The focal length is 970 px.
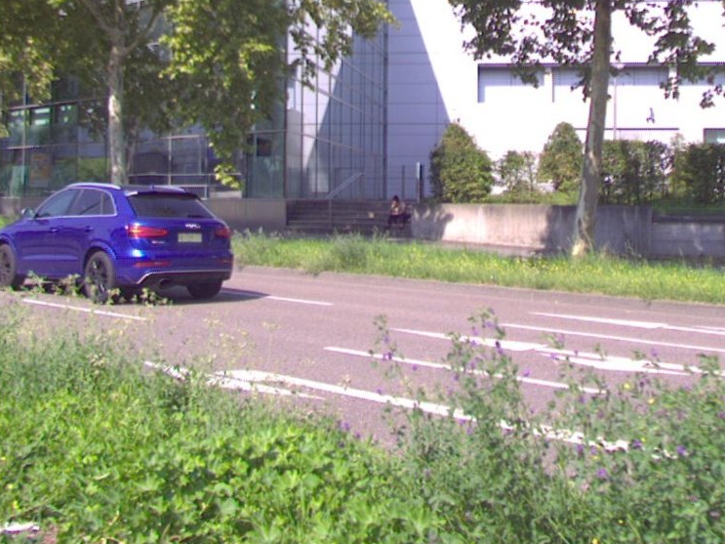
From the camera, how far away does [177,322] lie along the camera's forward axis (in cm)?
1139

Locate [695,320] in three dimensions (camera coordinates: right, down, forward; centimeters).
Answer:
(425, 61, 1224)

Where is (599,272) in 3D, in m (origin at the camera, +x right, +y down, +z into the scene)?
(3.59, 0.01, 14.54)

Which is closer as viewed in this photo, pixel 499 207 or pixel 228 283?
pixel 228 283

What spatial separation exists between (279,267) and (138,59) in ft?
63.3

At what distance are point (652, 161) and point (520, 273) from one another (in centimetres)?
1262

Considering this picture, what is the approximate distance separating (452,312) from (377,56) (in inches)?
1872

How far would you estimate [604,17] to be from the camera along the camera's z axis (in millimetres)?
19263

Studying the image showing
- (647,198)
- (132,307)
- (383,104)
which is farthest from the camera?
(383,104)

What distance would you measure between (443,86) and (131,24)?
29668 millimetres

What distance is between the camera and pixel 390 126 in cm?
5873

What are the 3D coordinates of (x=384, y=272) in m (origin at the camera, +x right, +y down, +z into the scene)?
(0.42, 0.01, 17.50)

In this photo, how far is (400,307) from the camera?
1361cm

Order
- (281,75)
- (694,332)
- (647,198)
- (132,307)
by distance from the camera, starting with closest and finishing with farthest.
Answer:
(694,332) < (132,307) < (281,75) < (647,198)

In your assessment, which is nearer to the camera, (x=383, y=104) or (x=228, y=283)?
(x=228, y=283)

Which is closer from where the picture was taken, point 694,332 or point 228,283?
point 694,332

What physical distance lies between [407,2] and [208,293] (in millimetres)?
48871

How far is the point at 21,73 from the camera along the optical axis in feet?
118

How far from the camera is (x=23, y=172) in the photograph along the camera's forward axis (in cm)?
6704

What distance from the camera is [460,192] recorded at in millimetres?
30034

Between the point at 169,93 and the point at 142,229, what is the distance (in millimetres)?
19031

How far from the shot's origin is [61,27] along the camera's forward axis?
26009 millimetres

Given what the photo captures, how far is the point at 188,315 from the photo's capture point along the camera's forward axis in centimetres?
1199
